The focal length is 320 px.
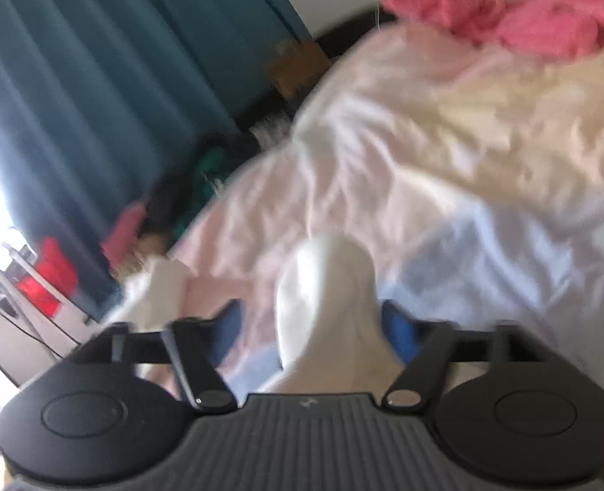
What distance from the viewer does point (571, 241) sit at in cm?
17.1

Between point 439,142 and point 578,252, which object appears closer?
point 578,252

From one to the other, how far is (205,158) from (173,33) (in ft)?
2.36

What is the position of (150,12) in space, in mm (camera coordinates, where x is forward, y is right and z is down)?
(1139, -743, -1102)

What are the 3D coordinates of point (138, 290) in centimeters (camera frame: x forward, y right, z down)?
(38.9, -21.5, 6.1)

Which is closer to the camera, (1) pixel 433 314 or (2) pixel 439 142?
(1) pixel 433 314

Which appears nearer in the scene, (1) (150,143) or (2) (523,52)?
(2) (523,52)

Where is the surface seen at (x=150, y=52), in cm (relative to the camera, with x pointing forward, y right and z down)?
(120.7, -71.8, -89.2)

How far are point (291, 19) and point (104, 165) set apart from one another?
1283mm

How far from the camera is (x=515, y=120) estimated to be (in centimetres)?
27.6

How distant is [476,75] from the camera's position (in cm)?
37.7

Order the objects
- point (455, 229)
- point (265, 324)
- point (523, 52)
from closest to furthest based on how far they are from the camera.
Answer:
point (455, 229) < point (265, 324) < point (523, 52)

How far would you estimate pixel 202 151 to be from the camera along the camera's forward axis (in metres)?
1.23

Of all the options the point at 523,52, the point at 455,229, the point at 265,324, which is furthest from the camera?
the point at 523,52

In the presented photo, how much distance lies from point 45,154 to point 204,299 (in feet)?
4.33

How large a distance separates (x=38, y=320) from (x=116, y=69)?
3.637 feet

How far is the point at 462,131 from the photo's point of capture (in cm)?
32.4

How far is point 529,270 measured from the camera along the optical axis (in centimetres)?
18.0

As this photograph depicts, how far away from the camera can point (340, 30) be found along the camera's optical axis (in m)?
1.33

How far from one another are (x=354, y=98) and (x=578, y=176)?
35.9 centimetres

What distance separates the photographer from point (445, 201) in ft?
0.88

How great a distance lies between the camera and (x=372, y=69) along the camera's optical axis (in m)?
0.49

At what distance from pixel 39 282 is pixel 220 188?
778mm
